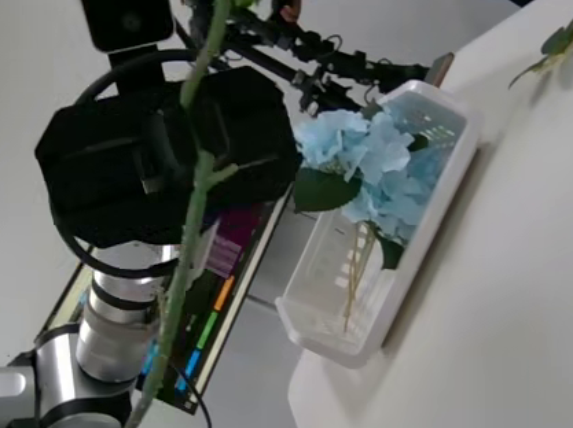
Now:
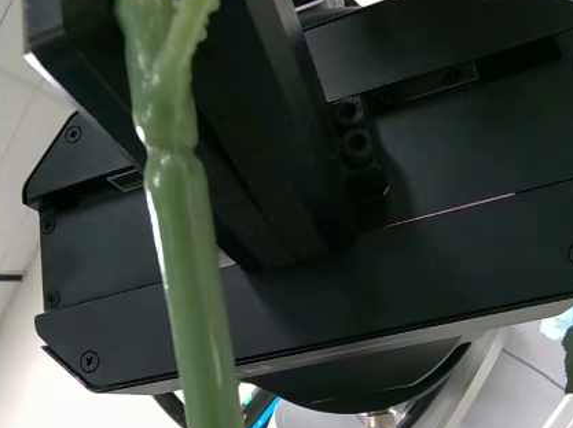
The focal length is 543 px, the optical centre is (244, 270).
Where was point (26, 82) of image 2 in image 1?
out of view
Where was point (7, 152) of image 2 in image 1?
out of view
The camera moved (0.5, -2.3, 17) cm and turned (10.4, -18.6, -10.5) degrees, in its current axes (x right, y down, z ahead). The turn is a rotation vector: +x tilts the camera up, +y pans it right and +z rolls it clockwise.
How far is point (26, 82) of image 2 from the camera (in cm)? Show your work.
Match in image 1: out of view, so can't triangulate
Estimated depth ≈ 211.6 cm
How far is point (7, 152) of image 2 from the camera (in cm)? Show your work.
Match in image 1: out of view, so can't triangulate
Estimated depth ≈ 225.3 cm
